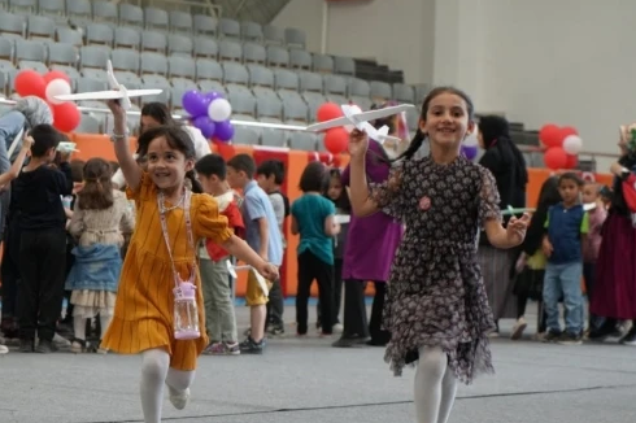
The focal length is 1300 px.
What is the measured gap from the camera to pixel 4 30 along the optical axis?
16835 millimetres

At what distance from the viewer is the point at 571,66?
2138cm

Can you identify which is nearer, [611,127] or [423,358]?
[423,358]

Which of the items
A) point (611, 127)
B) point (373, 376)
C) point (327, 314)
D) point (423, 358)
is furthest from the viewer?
point (611, 127)

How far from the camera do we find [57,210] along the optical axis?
8.27m

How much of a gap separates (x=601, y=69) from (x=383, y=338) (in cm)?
1229

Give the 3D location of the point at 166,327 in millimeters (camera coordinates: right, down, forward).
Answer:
(-546, 420, 4688)

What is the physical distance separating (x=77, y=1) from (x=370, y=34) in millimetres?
6072

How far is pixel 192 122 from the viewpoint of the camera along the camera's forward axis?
40.1 ft

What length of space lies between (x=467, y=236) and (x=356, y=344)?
532 centimetres

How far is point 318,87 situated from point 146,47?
2797mm

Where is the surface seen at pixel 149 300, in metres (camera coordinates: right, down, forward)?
(-0.61, 0.32, 4.71)

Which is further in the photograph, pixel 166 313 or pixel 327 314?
pixel 327 314

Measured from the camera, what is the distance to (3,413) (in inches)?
216

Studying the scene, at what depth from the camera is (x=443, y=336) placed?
4.42 metres

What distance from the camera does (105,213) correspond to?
8.52m

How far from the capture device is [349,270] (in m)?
9.44

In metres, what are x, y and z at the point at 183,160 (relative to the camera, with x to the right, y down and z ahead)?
(-0.50, -0.19, 4.81)

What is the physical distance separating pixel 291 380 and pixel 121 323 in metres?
2.80

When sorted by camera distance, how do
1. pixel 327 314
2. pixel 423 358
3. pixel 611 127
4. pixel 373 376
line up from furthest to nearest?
pixel 611 127
pixel 327 314
pixel 373 376
pixel 423 358

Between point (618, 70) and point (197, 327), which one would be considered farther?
point (618, 70)

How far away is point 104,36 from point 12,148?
30.5ft

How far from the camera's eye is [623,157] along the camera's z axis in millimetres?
11205
